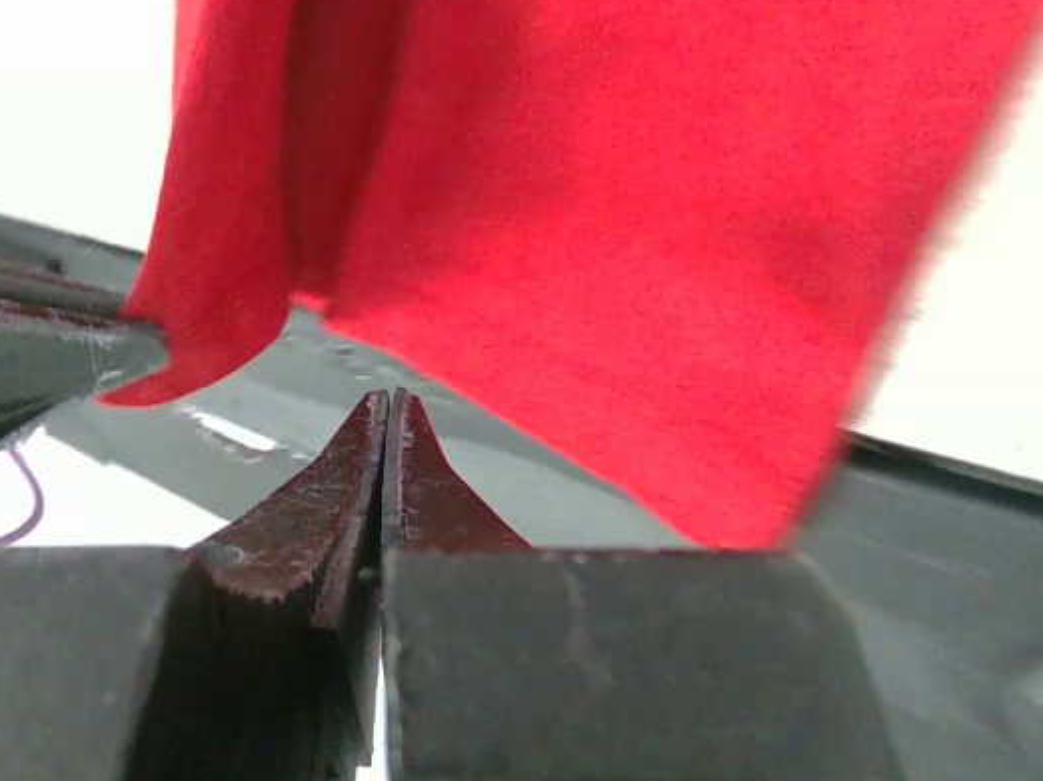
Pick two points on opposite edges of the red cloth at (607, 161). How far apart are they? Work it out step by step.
Real size ~ 17.0 cm
Opposite edges: (177, 108), (940, 203)
Size in pixels = sqrt((940 - 177)**2 + (203 - 108)**2) = 769 px
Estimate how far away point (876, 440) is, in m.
0.185
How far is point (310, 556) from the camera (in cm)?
7.7
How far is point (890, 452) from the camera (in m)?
0.184
